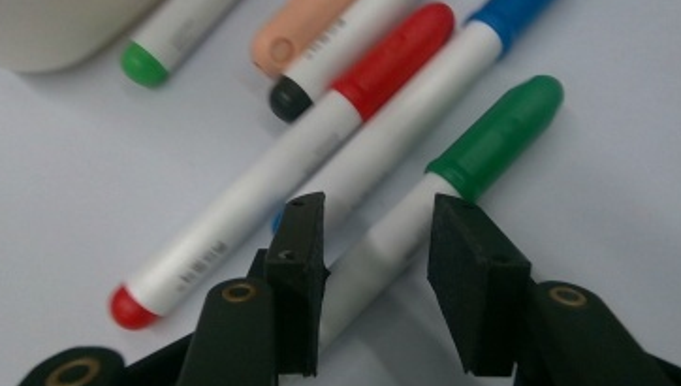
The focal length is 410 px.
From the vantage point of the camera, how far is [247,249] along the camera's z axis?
12.5 cm

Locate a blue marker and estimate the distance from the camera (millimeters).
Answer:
(467, 49), 125 millimeters

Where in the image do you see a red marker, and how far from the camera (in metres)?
(316,134), 0.122 metres

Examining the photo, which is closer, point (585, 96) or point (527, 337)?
point (527, 337)

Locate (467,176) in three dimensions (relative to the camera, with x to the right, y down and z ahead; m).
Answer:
(0.035, -0.005, 0.114)

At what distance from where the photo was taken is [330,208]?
117mm

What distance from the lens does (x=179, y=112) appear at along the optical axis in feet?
0.47

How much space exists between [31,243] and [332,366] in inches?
4.19

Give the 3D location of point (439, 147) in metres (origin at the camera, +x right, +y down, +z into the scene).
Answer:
(0.032, -0.014, 0.131)

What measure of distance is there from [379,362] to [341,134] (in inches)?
2.60

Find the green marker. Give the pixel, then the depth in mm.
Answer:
[493,140], 116 mm

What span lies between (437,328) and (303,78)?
3.32 inches

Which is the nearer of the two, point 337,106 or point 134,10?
point 337,106

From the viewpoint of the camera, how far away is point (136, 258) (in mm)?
129

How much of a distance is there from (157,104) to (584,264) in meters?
0.15

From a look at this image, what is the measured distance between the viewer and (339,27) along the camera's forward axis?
13.2cm

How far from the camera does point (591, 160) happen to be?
0.12 meters

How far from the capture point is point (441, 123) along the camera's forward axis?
5.25 inches

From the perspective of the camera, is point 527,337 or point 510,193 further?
point 510,193

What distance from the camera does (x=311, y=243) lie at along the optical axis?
7.5 centimetres
